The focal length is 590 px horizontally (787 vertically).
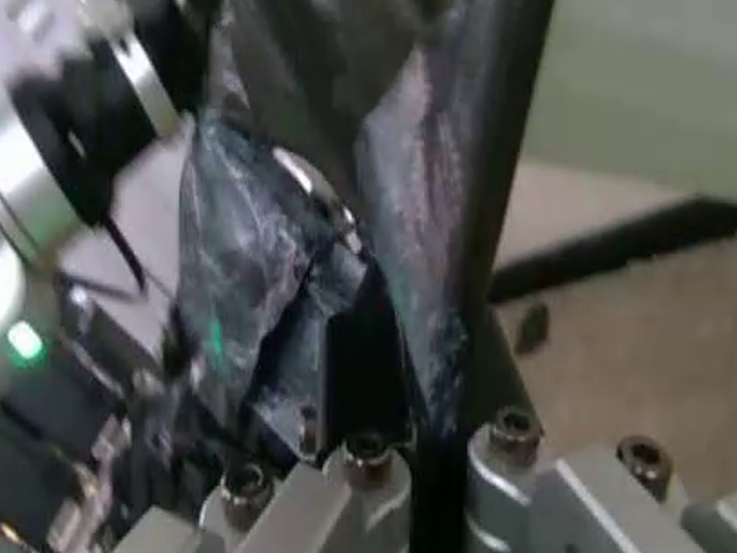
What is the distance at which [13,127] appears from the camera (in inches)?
10.30

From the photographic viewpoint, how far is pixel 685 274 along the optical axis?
666 millimetres

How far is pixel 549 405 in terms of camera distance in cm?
73.0

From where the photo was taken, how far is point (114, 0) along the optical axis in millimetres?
282

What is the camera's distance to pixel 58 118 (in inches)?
10.71

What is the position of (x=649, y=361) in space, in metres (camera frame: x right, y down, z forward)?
(0.298, 0.068, 0.645)

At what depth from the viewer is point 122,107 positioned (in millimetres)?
280

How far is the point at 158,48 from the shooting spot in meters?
0.283

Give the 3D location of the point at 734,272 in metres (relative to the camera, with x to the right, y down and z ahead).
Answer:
(0.370, -0.003, 0.618)

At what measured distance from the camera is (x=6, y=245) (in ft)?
0.872

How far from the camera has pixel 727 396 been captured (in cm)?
55.7
